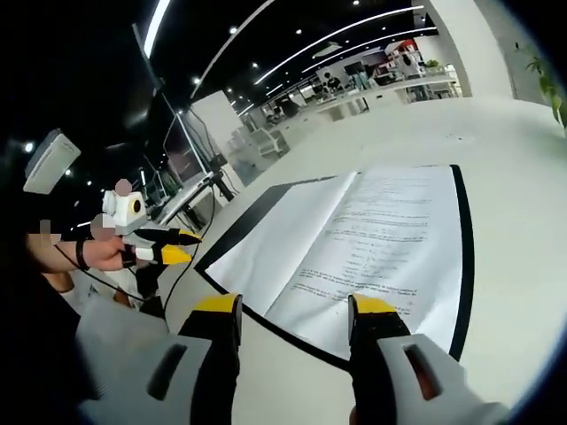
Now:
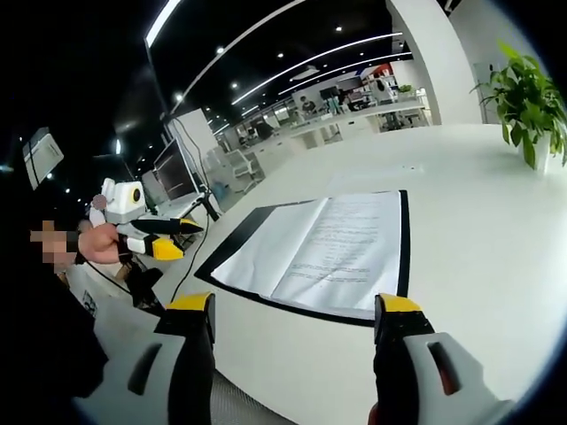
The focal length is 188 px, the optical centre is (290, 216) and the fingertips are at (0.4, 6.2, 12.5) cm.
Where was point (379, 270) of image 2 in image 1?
[432, 296]
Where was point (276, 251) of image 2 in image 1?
[283, 247]
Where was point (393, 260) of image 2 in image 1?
[452, 279]
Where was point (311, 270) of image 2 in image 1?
[325, 283]
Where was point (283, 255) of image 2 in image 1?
[291, 253]
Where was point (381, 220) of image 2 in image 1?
[430, 205]
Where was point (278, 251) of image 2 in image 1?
[286, 246]
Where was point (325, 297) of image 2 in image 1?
[343, 332]
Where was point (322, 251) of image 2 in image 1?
[345, 252]
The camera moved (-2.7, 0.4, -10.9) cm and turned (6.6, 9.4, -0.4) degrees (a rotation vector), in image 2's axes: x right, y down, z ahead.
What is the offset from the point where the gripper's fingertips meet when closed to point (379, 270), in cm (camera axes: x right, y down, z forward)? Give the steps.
Match in image 1: (432, 296)
Lens distortion: too large to triangulate
Estimated depth ~ 22.8 cm
Right of the camera ~ 12.2 cm
Down from the camera ~ 7.4 cm
Offset = (right, down, depth) - fingertips = (12.2, 7.4, 22.8) - (0.4, 6.2, 12.5) = (11.8, 1.2, 10.3) cm
Is that point where the fingertips would close? no
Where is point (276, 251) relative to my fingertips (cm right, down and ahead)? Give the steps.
Match in image 1: (283, 247)
Lens distortion: small
With the camera's turn undone = (283, 247) rotated by (-6.6, -9.4, 0.4) degrees = (251, 271)
Disparity in x = 251 - 276 = -25 px
Pixels from centre = 251 - 290 = -39 px
Depth = (focal length * move right - pixels from centre * move ahead) / disparity = (188 * (-2.7) - (-39) * (-10.9)) / (-25) = (-507.6 - 425.1) / (-25) = -932.7 / (-25) = 37.3 cm
Right of the camera ~ -2.7 cm
Down from the camera ~ 7.1 cm
Offset = (right, down, depth) - fingertips = (-2.7, 7.1, 37.3) - (0.4, 6.2, 12.5) = (-3.1, 0.9, 24.8) cm
Is that point where the fingertips would close? no
